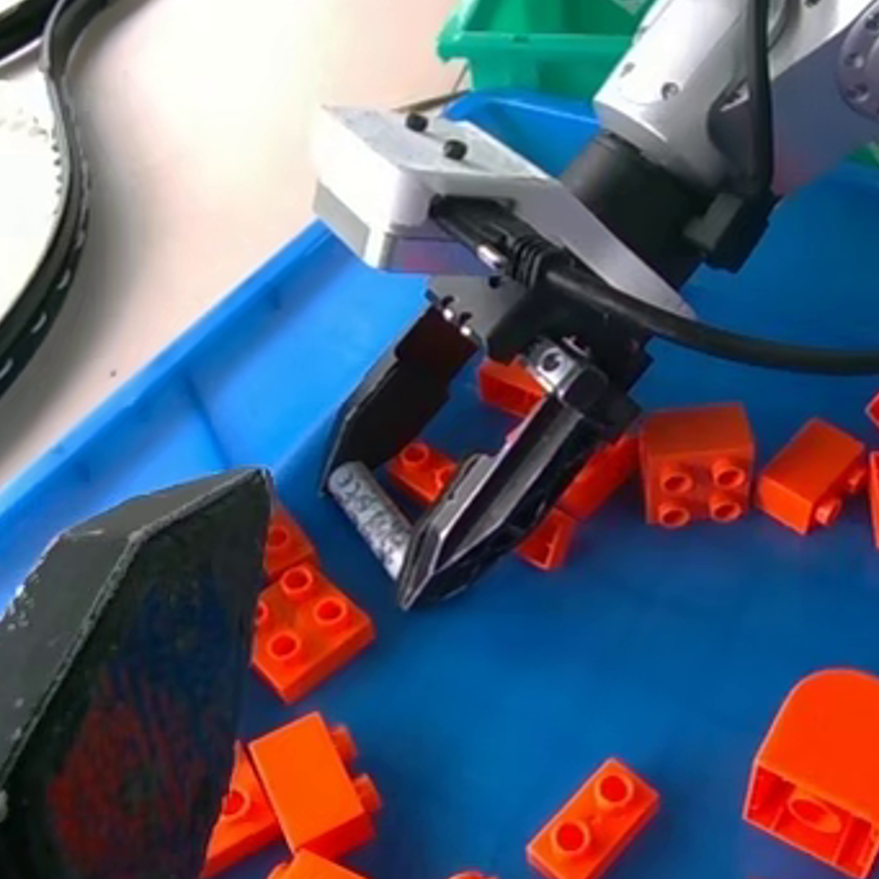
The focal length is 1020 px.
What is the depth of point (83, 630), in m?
0.06
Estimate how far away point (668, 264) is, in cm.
26.3
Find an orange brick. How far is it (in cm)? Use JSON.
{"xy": [578, 844], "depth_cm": 22.1}
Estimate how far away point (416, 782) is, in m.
0.24
